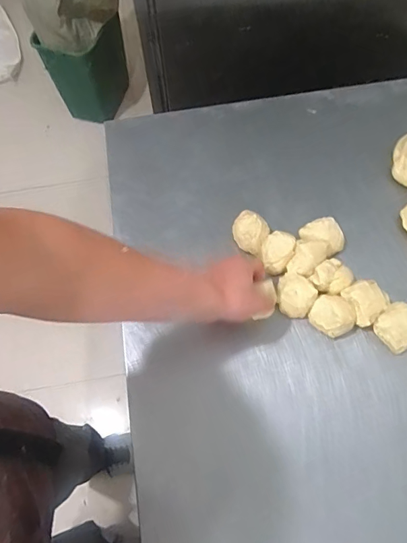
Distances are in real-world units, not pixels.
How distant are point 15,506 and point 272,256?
1.551 feet

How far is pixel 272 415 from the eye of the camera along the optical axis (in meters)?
0.59

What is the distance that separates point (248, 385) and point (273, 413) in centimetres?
5.0

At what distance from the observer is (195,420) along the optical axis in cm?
59.2

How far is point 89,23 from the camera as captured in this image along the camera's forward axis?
1422 millimetres

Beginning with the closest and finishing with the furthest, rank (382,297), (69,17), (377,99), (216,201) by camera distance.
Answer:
(382,297)
(216,201)
(377,99)
(69,17)

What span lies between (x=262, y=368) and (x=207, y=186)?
309mm

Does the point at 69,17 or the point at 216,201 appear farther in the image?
the point at 69,17

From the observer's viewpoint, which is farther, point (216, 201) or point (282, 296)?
point (216, 201)

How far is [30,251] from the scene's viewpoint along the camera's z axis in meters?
0.33

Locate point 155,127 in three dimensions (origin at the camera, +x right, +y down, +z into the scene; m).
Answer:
(-0.086, -0.260, 0.762)

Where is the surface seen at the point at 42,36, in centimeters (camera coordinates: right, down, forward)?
(-54.5, -79.5, 142.5)

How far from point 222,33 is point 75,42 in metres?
0.84

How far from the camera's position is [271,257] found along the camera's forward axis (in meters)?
0.62

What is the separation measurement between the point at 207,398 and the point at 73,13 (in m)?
1.36

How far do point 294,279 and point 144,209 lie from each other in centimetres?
27.1

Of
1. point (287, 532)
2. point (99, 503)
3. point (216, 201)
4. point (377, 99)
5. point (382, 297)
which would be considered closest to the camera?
point (287, 532)

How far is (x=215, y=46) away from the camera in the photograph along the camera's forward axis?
84.8 centimetres

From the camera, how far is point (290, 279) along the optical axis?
0.61 m

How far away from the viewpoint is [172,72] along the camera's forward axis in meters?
0.88

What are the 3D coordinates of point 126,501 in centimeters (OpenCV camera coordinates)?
(-22.4, 66.9, 122.8)

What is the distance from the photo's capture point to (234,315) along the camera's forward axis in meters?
0.51

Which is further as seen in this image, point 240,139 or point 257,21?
point 257,21
